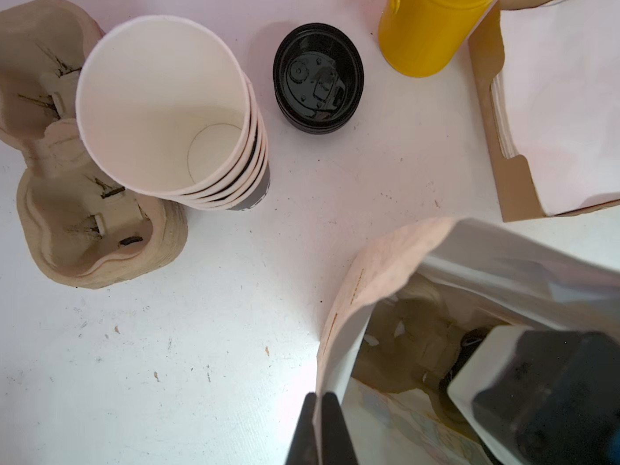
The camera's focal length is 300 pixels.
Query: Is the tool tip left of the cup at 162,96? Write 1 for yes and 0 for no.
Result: 0
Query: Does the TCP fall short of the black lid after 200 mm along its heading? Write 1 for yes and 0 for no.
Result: 1
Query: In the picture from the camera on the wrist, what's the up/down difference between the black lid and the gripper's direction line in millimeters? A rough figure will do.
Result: Up: 104 mm.
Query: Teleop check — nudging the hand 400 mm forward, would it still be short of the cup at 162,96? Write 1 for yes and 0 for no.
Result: 0
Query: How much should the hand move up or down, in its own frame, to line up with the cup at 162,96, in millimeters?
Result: Up: 82 mm.
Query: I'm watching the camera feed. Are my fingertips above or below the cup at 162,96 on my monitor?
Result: Below.
